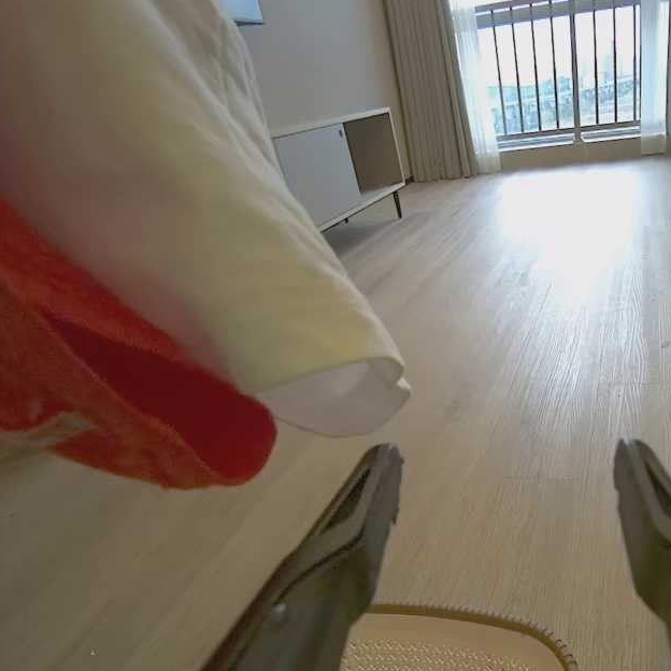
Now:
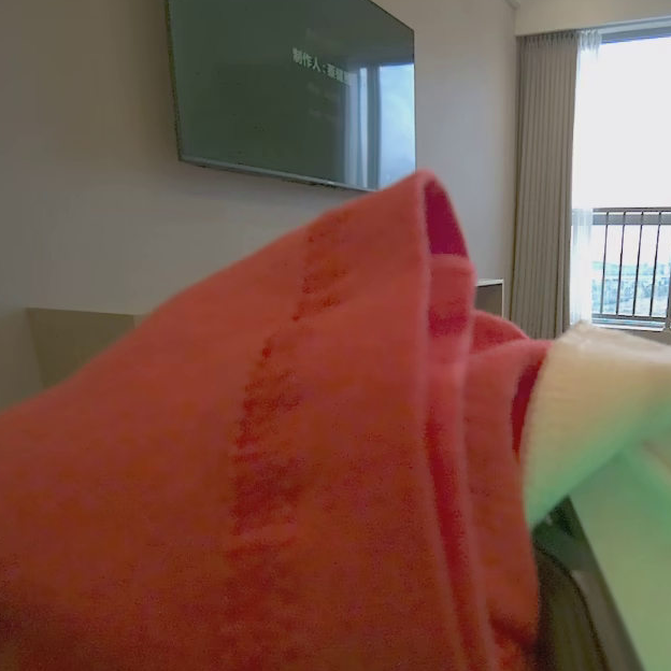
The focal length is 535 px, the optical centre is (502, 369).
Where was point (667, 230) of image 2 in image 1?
[560, 22]
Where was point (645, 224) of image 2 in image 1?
[536, 18]
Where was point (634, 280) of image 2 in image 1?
[535, 87]
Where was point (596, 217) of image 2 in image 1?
[480, 18]
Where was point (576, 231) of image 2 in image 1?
[462, 39]
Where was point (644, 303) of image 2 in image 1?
[550, 113]
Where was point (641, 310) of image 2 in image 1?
[547, 122]
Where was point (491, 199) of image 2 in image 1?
[365, 18]
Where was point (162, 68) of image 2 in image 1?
out of view
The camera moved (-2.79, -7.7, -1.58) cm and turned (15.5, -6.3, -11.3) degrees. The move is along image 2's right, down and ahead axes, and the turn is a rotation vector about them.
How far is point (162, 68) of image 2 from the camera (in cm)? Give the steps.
Match in image 1: out of view, so can't triangulate
Estimated depth ≈ 141.0 cm
